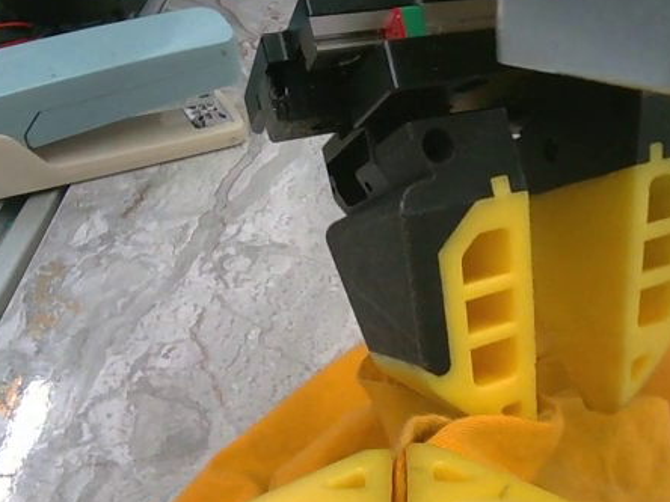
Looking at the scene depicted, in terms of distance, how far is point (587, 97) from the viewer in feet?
0.398

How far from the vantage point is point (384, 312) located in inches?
4.87

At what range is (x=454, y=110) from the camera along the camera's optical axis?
11.5cm

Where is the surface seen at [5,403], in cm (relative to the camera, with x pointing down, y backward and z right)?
(5.5, -22.2, -11.8)

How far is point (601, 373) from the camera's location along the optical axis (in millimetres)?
138

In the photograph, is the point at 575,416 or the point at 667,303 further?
the point at 575,416

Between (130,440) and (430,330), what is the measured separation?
155 millimetres

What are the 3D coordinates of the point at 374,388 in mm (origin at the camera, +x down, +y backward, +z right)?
(33, -140, 10)

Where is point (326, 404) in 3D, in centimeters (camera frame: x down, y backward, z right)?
(6.2, -23.7, -0.3)

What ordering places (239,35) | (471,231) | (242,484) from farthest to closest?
(239,35)
(242,484)
(471,231)

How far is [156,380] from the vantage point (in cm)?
23.7

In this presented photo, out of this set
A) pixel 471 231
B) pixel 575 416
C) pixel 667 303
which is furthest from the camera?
pixel 575 416

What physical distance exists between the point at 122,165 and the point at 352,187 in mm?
187

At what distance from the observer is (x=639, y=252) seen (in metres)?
0.121

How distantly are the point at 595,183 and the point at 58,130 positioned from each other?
0.236 m

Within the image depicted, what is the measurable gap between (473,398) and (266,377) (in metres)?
0.144

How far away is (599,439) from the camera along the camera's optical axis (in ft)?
0.505

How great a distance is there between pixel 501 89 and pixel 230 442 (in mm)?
171

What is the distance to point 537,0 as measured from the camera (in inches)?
3.08

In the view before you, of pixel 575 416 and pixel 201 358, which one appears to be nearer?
pixel 575 416

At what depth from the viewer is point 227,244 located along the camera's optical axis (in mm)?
290

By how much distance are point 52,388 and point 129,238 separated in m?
0.078
